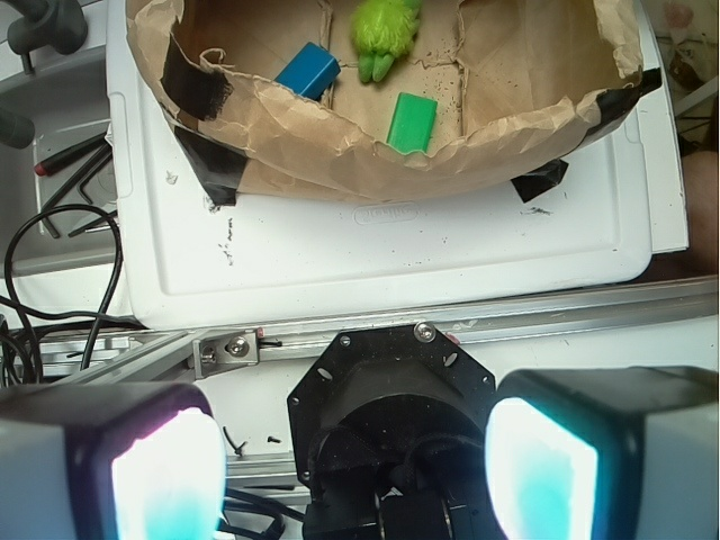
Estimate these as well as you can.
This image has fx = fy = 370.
Tell me the distance between the camera and pixel 449,245. [cm]
Answer: 27.0 cm
Could you estimate how far the aluminium rail at 539,321 is from the camera in cm?
Answer: 27.1 cm
From where this photo was taken, how far away is pixel 222,234 in cm?
Answer: 27.2 cm
Could you check if pixel 455,293 is closer to the camera than 70 cm?
Answer: yes
Distance of pixel 613,344 from the lens in cm?
Answer: 27.6 cm
What's the distance from my viewpoint to pixel 479,313 in cm?
Answer: 27.1 cm
